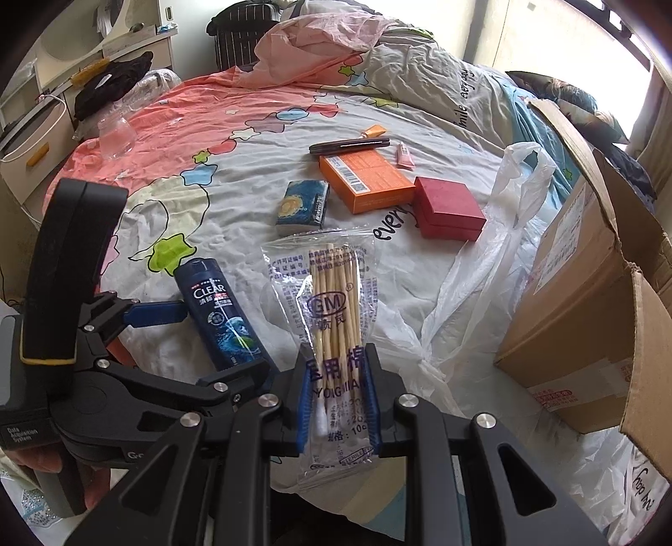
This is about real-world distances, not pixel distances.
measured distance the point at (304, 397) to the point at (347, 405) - 28 millimeters.
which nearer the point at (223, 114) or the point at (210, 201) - The point at (210, 201).
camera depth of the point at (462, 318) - 203 millimeters.
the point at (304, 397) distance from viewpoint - 82 millimeters.
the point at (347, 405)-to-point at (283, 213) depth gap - 137 millimeters.
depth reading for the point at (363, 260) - 131 millimeters.
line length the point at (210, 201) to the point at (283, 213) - 113 millimeters.
